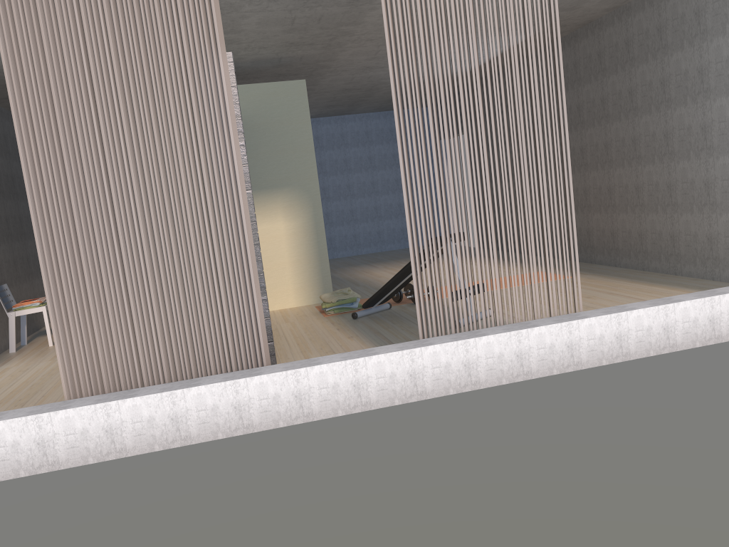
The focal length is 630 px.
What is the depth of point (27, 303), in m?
6.699
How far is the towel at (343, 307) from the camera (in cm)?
665.4
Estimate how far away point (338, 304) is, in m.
6.569
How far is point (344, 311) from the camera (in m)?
6.639
